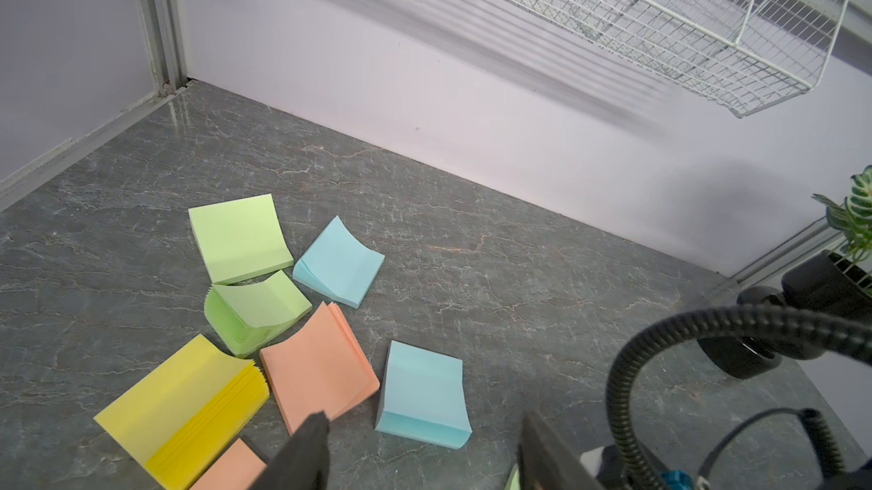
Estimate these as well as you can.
How far should the hand move laterally to line up with the green page seen at [238, 230]?
Left 184 millimetres.

Forward distance along the approach axis, fingertips to the green page seen at [238, 230]?
243 millimetres.

